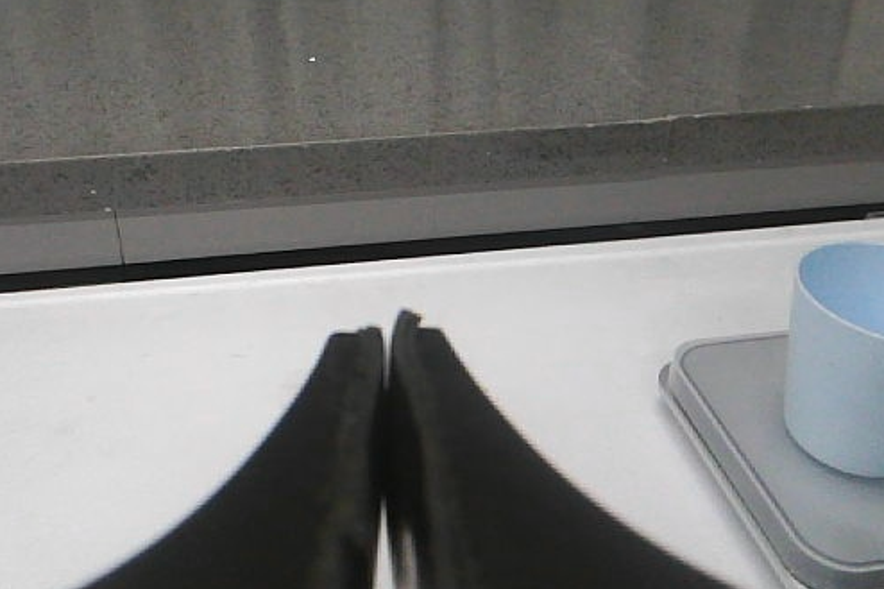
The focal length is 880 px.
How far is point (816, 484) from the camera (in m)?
0.38
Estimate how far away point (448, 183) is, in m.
0.59
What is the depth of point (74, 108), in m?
0.62
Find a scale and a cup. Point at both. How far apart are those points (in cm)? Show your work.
Scale: pixel (858, 546), depth ~ 35.7 cm
Cup: pixel (870, 376), depth ~ 35.4 cm
Offset across the image ~ 6.9 cm
Depth offset = 35.7 - 35.4 = 0.3 cm
Total distance = sqrt(offset across the image**2 + depth offset**2) = sqrt(6.9**2 + 0.3**2) = 6.9 cm
